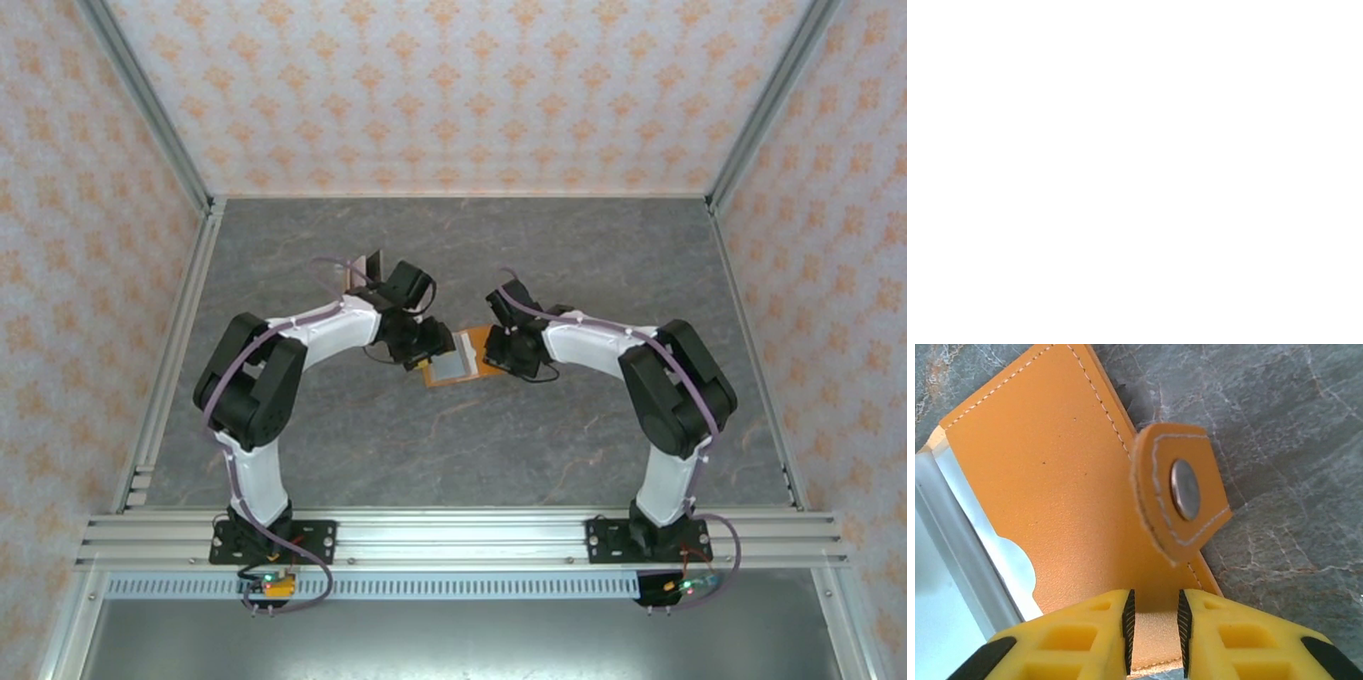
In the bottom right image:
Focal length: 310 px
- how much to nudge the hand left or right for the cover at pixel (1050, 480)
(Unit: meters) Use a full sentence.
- The lateral offset of the cover at pixel (1050, 480) from the gripper fingertips is 0.031 meters left.
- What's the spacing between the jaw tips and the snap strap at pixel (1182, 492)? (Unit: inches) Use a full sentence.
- The distance separating the snap strap at pixel (1182, 492) from the fingertips is 1.7 inches.
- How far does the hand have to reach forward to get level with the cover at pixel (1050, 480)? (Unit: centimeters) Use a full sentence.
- The approach-axis offset between the TCP and the cover at pixel (1050, 480) is 1.3 centimeters.
